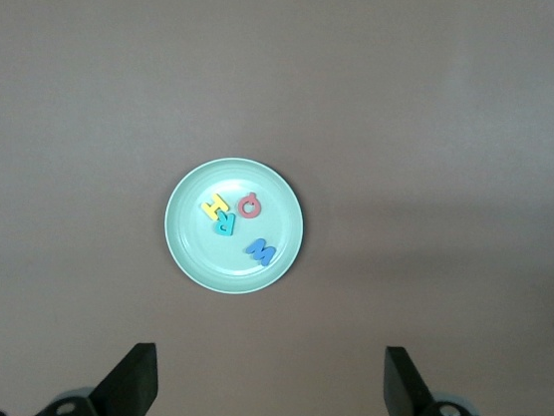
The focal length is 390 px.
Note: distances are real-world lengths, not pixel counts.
Between pixel (x=2, y=262) and pixel (x=463, y=159), what's the distance?
The straight-line distance between pixel (x=2, y=262) and pixel (x=463, y=159) is 72.1 cm.

what is distance between pixel (x=151, y=414) and pixel (x=31, y=131)
The distance separating pixel (x=151, y=414) and pixel (x=31, y=131) is roughly 47.6 cm.

83 cm — is pixel (x=31, y=131) closer than that to the camera? Return a boolean.
True

